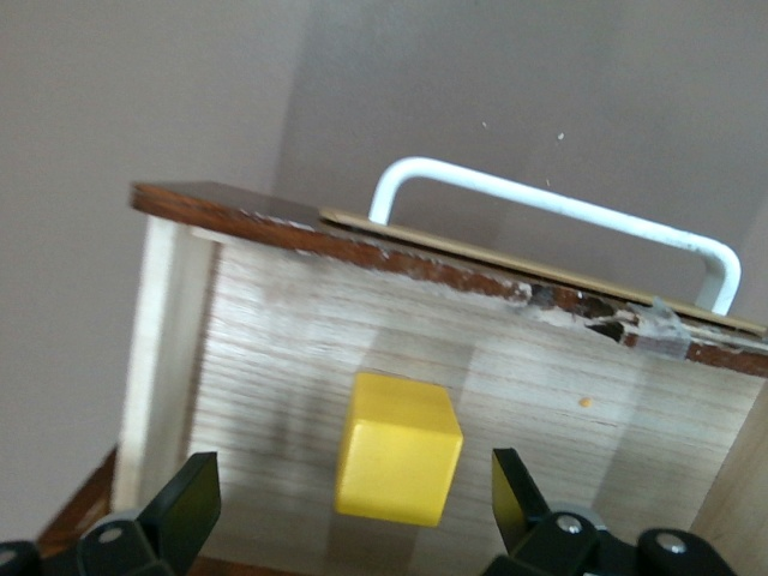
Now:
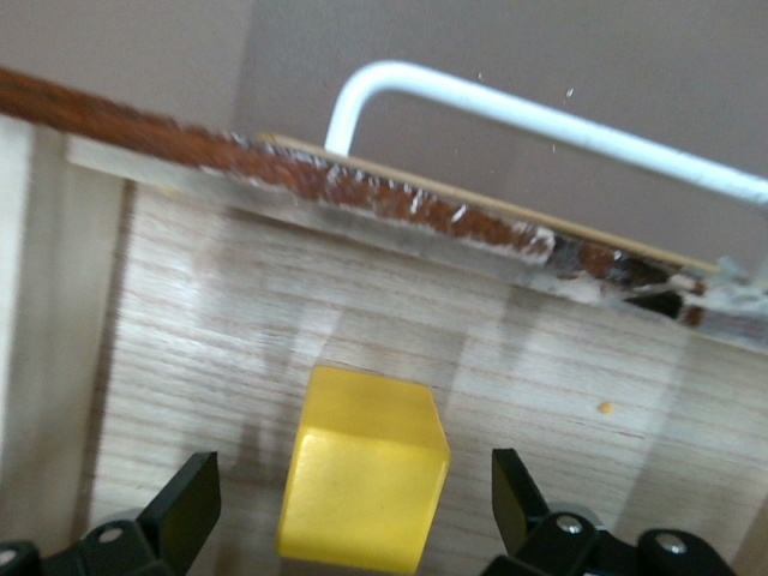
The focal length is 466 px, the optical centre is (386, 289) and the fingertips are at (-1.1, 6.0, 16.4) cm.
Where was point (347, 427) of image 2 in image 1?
[384, 419]
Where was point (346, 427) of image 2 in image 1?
[383, 419]
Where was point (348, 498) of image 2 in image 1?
[388, 470]
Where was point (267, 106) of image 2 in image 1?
[306, 154]
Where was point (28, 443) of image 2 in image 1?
[157, 432]
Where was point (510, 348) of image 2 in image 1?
[508, 357]
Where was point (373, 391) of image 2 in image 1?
[403, 392]
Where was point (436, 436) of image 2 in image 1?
[451, 425]
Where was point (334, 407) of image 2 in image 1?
[373, 404]
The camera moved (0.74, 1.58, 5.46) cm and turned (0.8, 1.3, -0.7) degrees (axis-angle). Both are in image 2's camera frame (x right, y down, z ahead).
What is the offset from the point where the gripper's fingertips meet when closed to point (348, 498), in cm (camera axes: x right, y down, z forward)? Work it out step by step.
In image 1: (388, 470)
Lens distortion: small
With the camera's turn undone = (388, 470) rotated by (-0.8, -1.3, 0.7) degrees = (375, 478)
Shift in x = 375 - 348 = 27 px
Pixels from centre = 375 - 386 = -11 px
Depth = (focal length * move right - pixels from centre * move ahead) / shift = (466 * 0.74 - (-11) * 5.46) / 27 = (344.84 - (-60.06)) / 27 = 404.9 / 27 = 15.0 cm
Right of the camera = (x - centre x) * depth / focal length = (348 - 386) * 15.0 / 466 = -1.2 cm
Down from the camera = (y - centre y) * depth / focal length = (498 - 289) * 15.0 / 466 = 6.7 cm
From the fingertips = (right, down, depth) - fingertips = (-1.2, 6.7, 15.0) - (-1.1, 6.0, 16.4) = (-0.1, 0.7, -1.4) cm
Would the fingertips close on that exact spot? yes
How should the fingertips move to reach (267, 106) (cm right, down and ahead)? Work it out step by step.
In image 1: (306, 154)
Lens distortion: small
With the camera's turn undone = (306, 154) rotated by (-0.8, -1.3, 0.7) degrees = (297, 159)
Shift in y = 159 - 106 = 53 px
Pixels from centre = 159 - 289 = -130 px
Depth = (focal length * move down - pixels from centre * move ahead) / shift = (466 * 1.58 - (-130) * 5.46) / 53 = (736.28 - (-709.8)) / 53 = 1446.08 / 53 = 27.3 cm
Right of the camera ~ -7.1 cm
Down from the camera ~ -10.9 cm
From the fingertips = (right, down, depth) - fingertips = (-7.1, -10.9, 27.3) - (-1.1, 6.0, 16.4) = (-6.0, -16.9, 10.9) cm
Would the fingertips close on that exact spot? no
